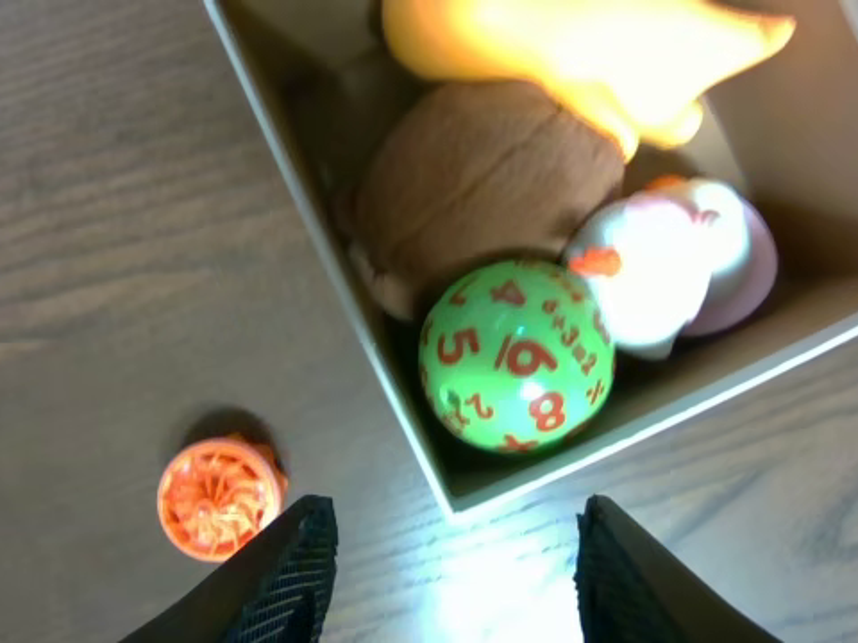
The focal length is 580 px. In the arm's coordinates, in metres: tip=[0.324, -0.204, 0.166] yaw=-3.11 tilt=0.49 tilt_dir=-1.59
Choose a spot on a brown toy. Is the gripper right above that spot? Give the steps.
Brown toy: at (496, 170)
Spot straight below the gripper: (434, 438)
Offset right in the picture ~ 0.020 m
Offset up in the picture ~ 0.087 m
Picture right, in the arm's axes = (cos(yaw), sin(yaw)) = (cos(-3.11), sin(-3.11)) = (-1.000, -0.032)
Picture up, in the arm's axes = (-sin(yaw), cos(yaw)) = (0.032, -1.000)
Move = offset right * picture right + offset up * picture up = 0.020 * (-1.000, -0.032) + 0.087 * (0.032, -1.000) = (-0.017, -0.088) m
Target = tip + move = (0.324, -0.204) + (-0.017, -0.088) = (0.307, -0.292) m
Distance to move = sqrt((-0.017)**2 + (-0.088)**2) = 0.090 m
Lined up (within 0.02 m)? 0.090 >= 0.02, so no
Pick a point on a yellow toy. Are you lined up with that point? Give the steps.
Yellow toy: at (626, 56)
Spot straight below the gripper: (434, 438)
Offset right in the picture ~ 0.068 m
Offset up in the picture ~ 0.134 m
Picture right, in the arm's axes = (cos(yaw), sin(yaw)) = (cos(-3.11), sin(-3.11)) = (-1.000, -0.032)
Picture up, in the arm's axes = (-sin(yaw), cos(yaw)) = (0.032, -1.000)
Move = offset right * picture right + offset up * picture up = 0.068 * (-1.000, -0.032) + 0.134 * (0.032, -1.000) = (-0.064, -0.136) m
Target = tip + move = (0.324, -0.204) + (-0.064, -0.136) = (0.260, -0.340) m
Distance to move = sqrt((-0.064)**2 + (-0.136)**2) = 0.150 m
Lined up (within 0.02 m)? 0.150 >= 0.02, so no
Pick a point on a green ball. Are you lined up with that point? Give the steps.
Green ball: at (515, 354)
Spot straight below the gripper: (434, 438)
Offset right in the picture ~ 0.024 m
Offset up in the picture ~ 0.027 m
Picture right, in the arm's axes = (cos(yaw), sin(yaw)) = (cos(-3.11), sin(-3.11)) = (-1.000, -0.032)
Picture up, in the arm's axes = (-sin(yaw), cos(yaw)) = (0.032, -1.000)
Move = offset right * picture right + offset up * picture up = 0.024 * (-1.000, -0.032) + 0.027 * (0.032, -1.000) = (-0.023, -0.028) m
Target = tip + move = (0.324, -0.204) + (-0.023, -0.028) = (0.301, -0.232) m
Distance to move = sqrt((-0.023)**2 + (-0.028)**2) = 0.036 m
Lined up (within 0.02 m)? 0.036 >= 0.02, so no
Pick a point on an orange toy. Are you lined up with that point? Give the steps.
Orange toy: at (220, 483)
Spot straight below the gripper: (434, 438)
Offset right in the picture ~ -0.089 m
Offset up in the picture ~ -0.030 m
Picture right, in the arm's axes = (cos(yaw), sin(yaw)) = (cos(-3.11), sin(-3.11)) = (-1.000, -0.032)
Picture up, in the arm's axes = (-sin(yaw), cos(yaw)) = (0.032, -1.000)
Move = offset right * picture right + offset up * picture up = -0.089 * (-1.000, -0.032) + (-0.030) * (0.032, -1.000) = (0.088, 0.033) m
Target = tip + move = (0.324, -0.204) + (0.088, 0.033) = (0.412, -0.171) m
Distance to move = sqrt(0.088**2 + 0.033**2) = 0.094 m
Lined up (within 0.02 m)? 0.094 >= 0.02, so no
